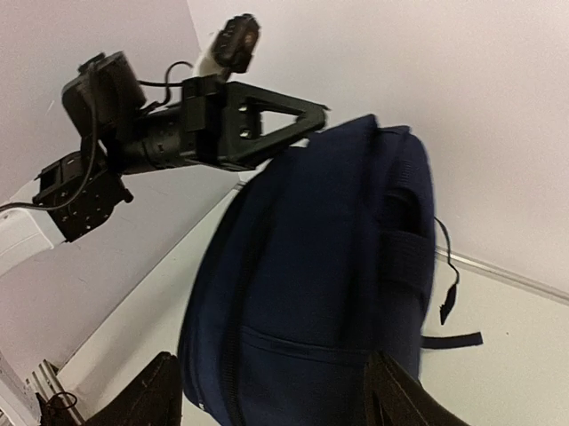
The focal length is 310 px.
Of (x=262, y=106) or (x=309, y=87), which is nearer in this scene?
(x=262, y=106)

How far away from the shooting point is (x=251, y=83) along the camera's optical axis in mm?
648

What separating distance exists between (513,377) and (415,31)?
2.009 ft

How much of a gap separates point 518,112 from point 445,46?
0.505 ft

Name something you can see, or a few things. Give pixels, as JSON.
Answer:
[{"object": "thin black cord", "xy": [449, 297]}]

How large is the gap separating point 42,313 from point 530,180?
988 millimetres

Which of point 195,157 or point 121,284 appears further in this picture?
point 121,284

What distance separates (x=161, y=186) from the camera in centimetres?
70.4

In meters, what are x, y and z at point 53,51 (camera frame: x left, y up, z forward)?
(0.393, 0.286, 0.384)

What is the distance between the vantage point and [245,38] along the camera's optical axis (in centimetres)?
24.7

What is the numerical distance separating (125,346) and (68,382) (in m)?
0.179

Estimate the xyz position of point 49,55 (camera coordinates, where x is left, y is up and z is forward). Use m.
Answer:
(0.398, 0.276, 0.380)

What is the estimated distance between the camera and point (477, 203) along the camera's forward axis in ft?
1.667

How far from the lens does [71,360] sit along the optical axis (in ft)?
1.796

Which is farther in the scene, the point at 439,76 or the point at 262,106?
the point at 439,76

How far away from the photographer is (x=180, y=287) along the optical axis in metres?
0.662

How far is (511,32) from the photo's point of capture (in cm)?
28.9

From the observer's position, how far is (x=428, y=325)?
50.0 cm
